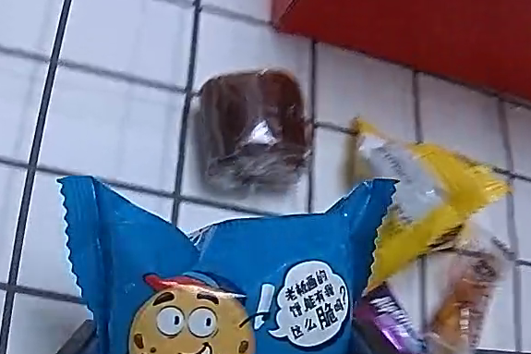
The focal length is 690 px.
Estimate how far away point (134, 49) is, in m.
0.236
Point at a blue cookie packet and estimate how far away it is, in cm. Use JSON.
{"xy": [232, 320], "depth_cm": 13.3}
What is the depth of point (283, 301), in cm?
13.8
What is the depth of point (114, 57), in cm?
23.2
